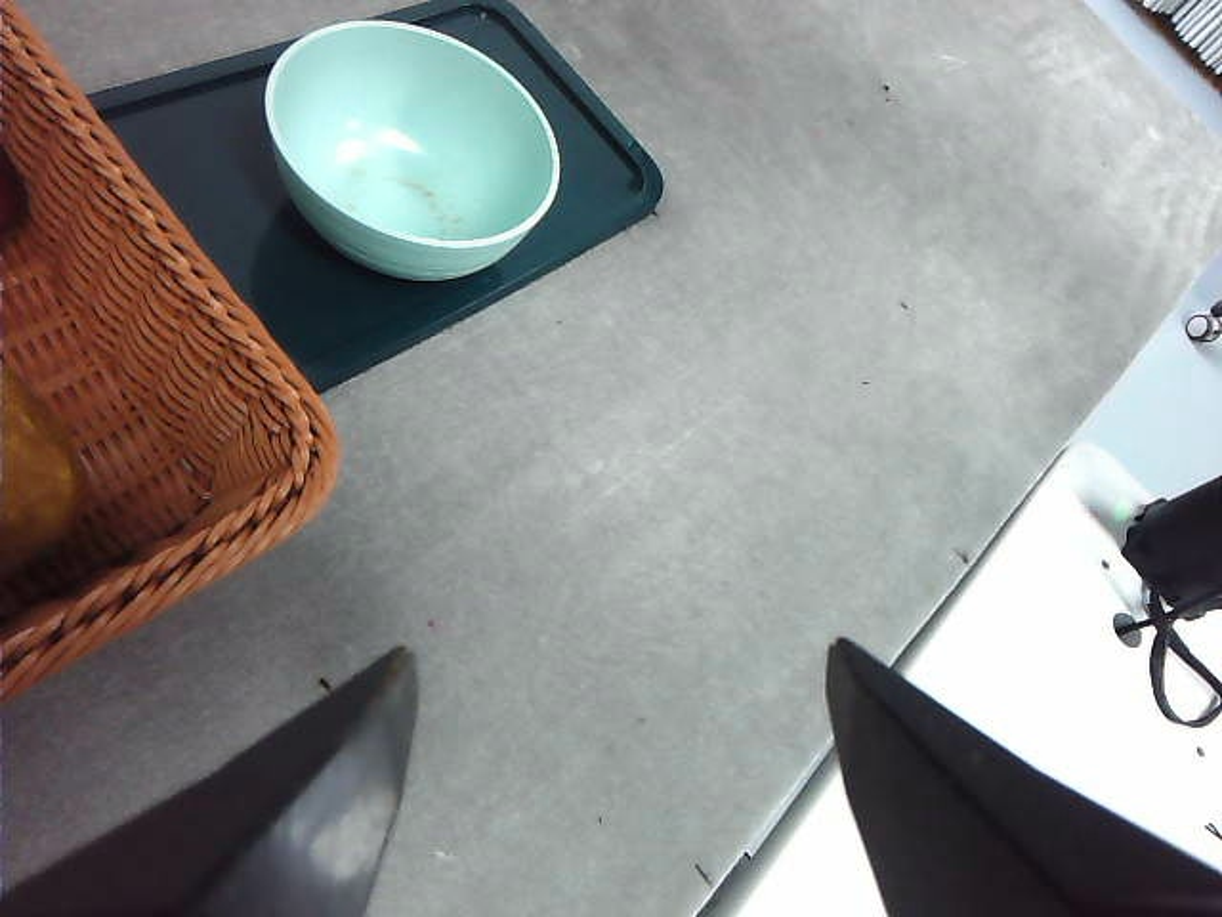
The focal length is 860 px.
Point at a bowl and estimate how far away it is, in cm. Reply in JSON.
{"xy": [411, 144], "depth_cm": 42.3}
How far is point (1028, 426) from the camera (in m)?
0.521
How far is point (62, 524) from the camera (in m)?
0.277
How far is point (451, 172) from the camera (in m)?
0.425
